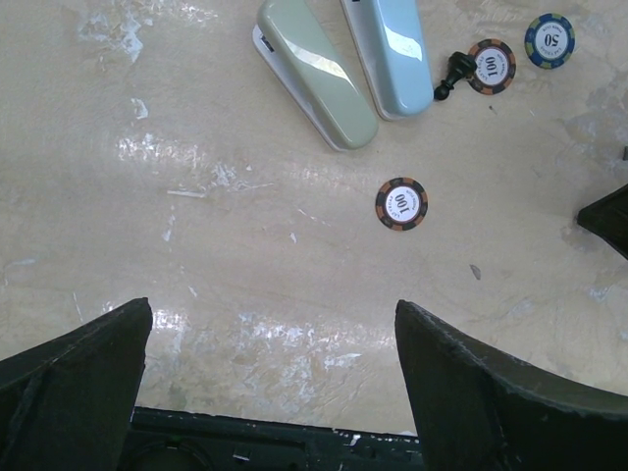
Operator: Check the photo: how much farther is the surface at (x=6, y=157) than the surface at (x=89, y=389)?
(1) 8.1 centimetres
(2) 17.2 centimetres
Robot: 2
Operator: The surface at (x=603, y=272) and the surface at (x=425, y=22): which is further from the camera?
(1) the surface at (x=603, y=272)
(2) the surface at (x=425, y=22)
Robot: 1
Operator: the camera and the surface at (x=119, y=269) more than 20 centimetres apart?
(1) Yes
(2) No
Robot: 1
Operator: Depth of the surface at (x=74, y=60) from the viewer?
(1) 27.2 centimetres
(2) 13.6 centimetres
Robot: 1
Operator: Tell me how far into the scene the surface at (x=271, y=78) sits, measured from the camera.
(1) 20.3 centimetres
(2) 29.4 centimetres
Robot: 2
